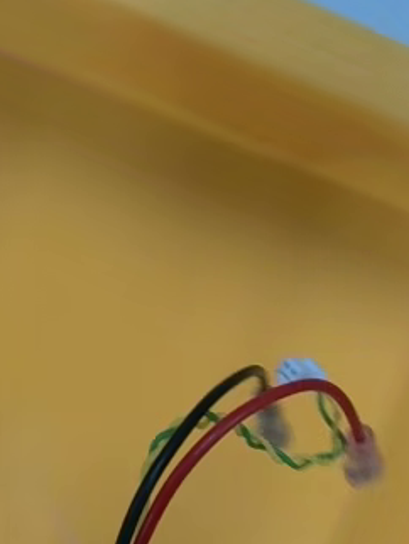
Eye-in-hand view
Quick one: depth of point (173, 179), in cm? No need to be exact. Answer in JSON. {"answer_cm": 21}
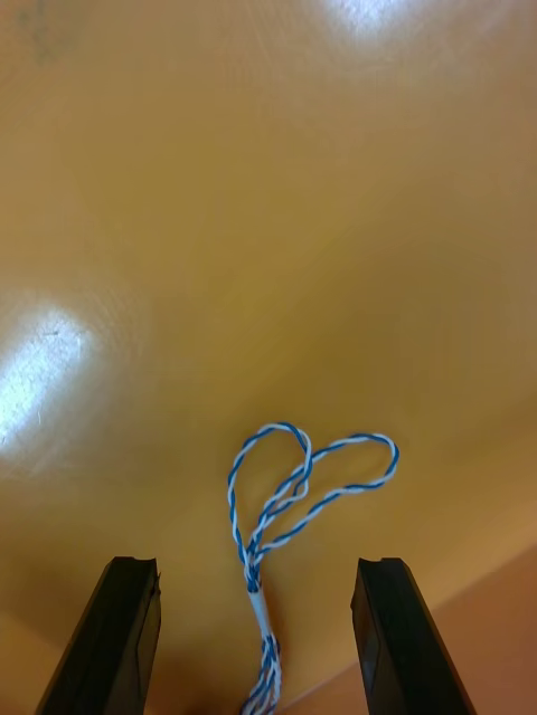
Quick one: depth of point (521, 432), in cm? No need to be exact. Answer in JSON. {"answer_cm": 13}
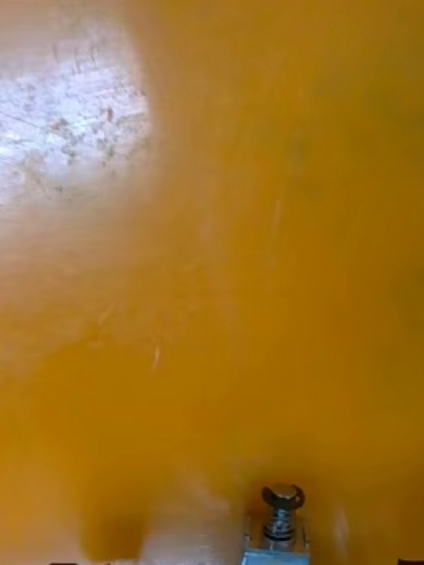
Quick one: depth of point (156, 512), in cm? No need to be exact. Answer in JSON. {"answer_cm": 11}
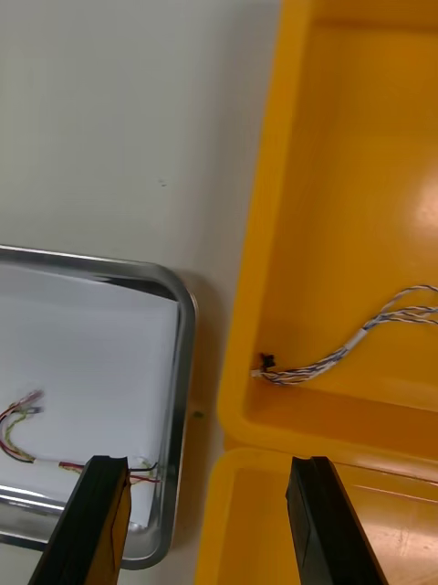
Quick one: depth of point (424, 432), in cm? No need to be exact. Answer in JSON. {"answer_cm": 25}
